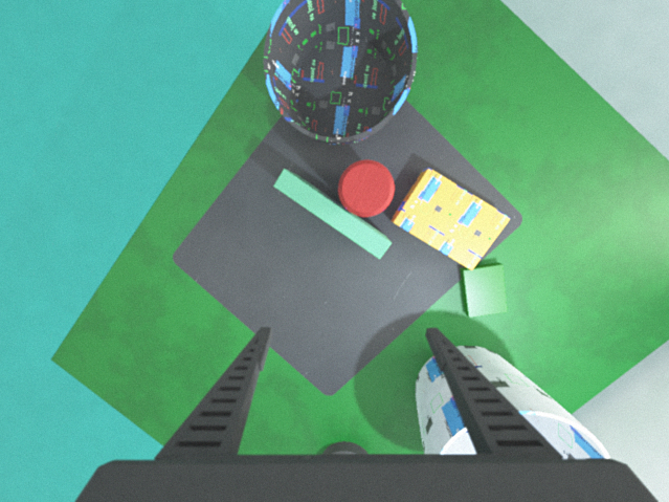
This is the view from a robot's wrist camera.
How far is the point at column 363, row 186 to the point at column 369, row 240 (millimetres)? 88 mm
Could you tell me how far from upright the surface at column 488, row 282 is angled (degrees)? 90°
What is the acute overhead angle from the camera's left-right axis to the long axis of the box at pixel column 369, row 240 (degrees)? 34°
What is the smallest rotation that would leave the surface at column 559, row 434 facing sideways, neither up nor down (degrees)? 5°
